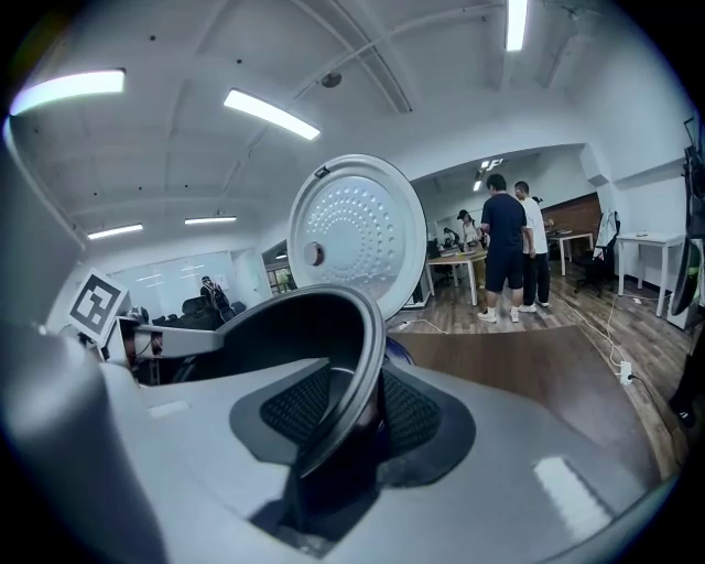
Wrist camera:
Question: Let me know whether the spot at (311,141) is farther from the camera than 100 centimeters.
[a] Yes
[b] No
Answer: a

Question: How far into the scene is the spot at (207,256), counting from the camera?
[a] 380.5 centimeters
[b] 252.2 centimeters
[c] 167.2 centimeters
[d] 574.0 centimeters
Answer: a

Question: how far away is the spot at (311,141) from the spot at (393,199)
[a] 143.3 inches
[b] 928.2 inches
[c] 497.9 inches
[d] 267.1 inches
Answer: a

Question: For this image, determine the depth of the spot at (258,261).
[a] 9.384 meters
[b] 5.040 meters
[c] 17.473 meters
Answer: b

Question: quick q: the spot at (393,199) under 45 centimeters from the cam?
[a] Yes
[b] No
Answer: a

